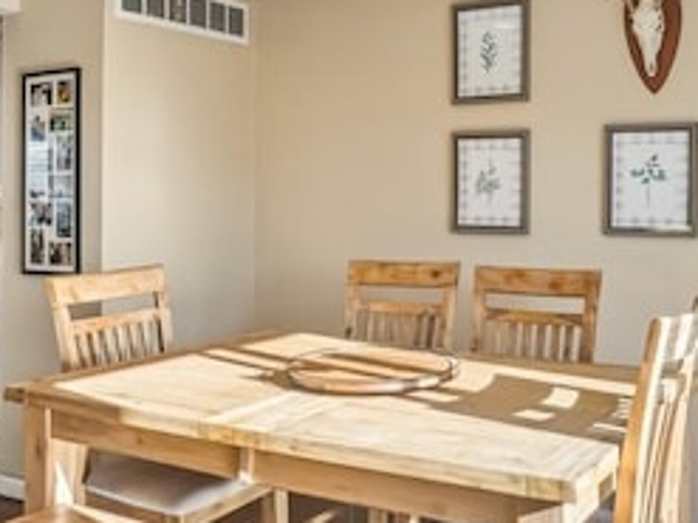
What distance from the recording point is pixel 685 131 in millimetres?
3237

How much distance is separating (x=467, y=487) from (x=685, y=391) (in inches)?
24.5

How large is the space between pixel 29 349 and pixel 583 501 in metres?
2.95

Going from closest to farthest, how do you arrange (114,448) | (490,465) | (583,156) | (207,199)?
(490,465) < (114,448) < (583,156) < (207,199)

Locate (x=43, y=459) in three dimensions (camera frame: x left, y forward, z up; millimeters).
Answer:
(811, 2477, -520)

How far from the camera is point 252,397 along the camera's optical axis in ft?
7.61

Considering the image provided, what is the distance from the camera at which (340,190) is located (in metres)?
4.18

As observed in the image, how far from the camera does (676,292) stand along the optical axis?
10.9 ft

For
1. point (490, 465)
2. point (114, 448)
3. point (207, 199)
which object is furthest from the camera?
point (207, 199)

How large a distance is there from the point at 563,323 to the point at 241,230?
1990mm

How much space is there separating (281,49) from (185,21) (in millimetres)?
522

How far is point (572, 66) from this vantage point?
137 inches

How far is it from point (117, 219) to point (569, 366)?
206 cm

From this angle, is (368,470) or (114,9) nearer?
(368,470)

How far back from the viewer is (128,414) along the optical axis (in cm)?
222

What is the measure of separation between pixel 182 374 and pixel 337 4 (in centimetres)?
222

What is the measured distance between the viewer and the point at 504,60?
3651 mm

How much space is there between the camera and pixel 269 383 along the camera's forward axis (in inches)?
98.1

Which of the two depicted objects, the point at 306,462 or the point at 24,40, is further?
the point at 24,40

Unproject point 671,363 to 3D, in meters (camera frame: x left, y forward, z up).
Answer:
(-0.72, 1.92, -0.22)

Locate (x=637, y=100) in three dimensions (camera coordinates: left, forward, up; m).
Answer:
(-1.15, 3.35, 0.64)

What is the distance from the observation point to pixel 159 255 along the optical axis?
13.1ft
